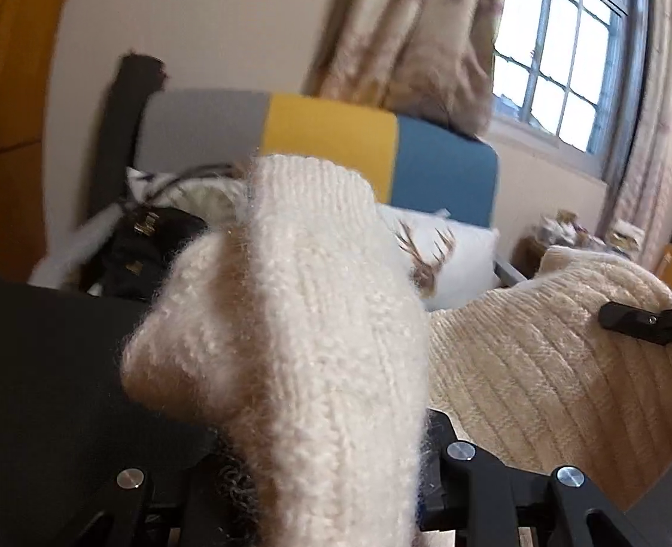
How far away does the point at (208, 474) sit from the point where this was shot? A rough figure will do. 75 mm
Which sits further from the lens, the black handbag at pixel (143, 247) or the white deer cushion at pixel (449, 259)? the white deer cushion
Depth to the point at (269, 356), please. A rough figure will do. 70 mm
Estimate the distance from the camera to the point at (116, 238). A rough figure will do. 777 mm
